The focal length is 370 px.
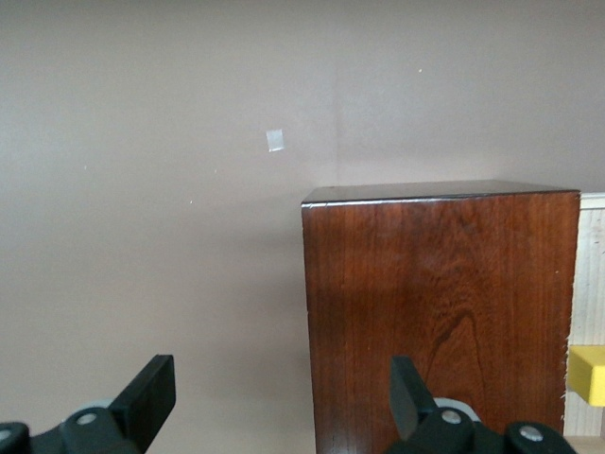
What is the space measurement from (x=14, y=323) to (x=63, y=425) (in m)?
0.72

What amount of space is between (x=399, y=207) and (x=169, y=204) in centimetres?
38.7

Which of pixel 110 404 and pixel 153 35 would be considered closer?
pixel 110 404

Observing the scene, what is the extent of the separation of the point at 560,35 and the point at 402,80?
214 mm

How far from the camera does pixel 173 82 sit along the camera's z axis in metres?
0.55

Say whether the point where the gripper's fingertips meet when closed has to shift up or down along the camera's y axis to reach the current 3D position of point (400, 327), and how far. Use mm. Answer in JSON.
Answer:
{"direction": "down", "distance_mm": 34}

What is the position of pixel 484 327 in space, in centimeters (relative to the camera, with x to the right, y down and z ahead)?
(17.7, 9.5, 35.9)

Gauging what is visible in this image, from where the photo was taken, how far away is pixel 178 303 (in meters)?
0.61

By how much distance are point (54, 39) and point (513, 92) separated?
683mm

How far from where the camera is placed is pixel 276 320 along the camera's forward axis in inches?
23.67

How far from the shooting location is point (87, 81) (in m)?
0.56

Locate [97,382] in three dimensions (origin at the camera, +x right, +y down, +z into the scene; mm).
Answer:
(-375, 273, 656)

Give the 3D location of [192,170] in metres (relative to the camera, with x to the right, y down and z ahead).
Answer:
(-0.176, -0.094, 0.570)

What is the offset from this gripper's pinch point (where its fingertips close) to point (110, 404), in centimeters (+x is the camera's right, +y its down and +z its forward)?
(-5.2, -0.7, -4.9)

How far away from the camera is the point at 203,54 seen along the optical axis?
1.764 feet

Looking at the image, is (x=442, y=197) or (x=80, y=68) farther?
(x=80, y=68)

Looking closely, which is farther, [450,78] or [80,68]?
[80,68]

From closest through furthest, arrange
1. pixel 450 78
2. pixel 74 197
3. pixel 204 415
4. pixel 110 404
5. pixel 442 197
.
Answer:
pixel 110 404 → pixel 442 197 → pixel 450 78 → pixel 74 197 → pixel 204 415

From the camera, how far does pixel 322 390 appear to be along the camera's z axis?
1.271ft

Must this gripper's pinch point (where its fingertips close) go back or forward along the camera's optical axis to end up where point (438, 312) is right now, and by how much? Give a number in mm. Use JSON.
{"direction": "forward", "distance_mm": 196}

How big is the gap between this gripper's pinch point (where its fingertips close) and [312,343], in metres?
0.22

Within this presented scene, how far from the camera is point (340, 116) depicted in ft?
1.75

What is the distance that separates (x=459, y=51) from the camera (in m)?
0.51

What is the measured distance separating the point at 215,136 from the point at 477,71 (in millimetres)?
390

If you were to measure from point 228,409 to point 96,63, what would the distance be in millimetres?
603

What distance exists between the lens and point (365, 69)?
0.52 meters

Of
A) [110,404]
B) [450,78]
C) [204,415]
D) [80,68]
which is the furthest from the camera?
[204,415]
